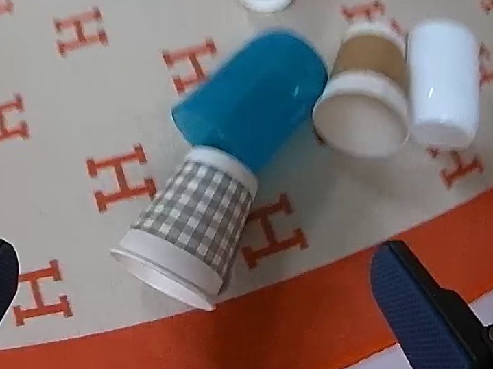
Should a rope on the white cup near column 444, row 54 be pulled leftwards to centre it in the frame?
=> yes
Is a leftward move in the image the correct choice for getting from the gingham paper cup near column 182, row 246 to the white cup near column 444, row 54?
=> no
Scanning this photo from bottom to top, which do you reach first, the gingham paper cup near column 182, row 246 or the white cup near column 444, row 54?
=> the gingham paper cup
